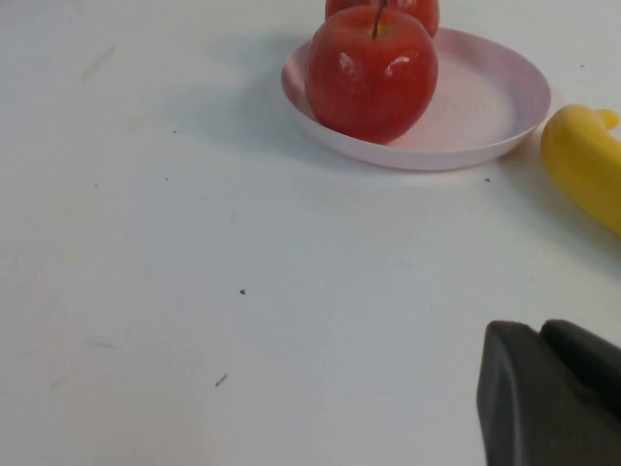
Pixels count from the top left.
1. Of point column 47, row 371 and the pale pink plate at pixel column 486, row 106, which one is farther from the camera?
the pale pink plate at pixel column 486, row 106
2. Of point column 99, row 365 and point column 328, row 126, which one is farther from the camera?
point column 328, row 126
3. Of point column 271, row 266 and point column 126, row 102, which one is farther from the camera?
point column 126, row 102
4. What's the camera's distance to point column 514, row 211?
approximately 33.4cm
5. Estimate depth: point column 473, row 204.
approximately 33.8cm
